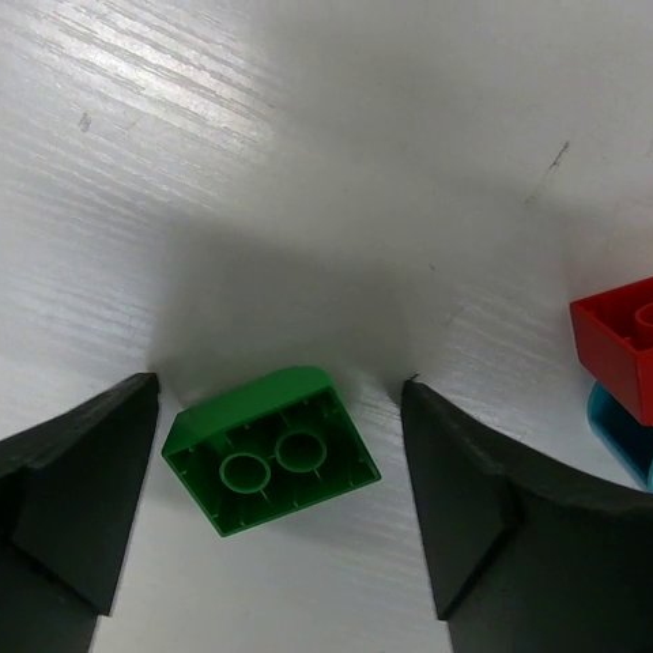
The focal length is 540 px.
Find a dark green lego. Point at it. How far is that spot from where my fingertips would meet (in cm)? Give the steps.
Where the fingertips would meet: at (276, 391), depth ≈ 14.9 cm
Dark green lego: at (272, 448), depth ≈ 13.9 cm
Ahead = object depth - fingertip depth = 13.9 - 14.9 = -1.0 cm
Right of the fingertips ≈ 0.0 cm
Down from the fingertips ≈ 1.4 cm
Total distance = √(ahead² + right² + down²) = √((-1.0)² + 0.0² + 1.4²) = 1.7 cm
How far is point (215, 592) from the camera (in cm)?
18.8
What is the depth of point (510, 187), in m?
0.13
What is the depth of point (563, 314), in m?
0.14
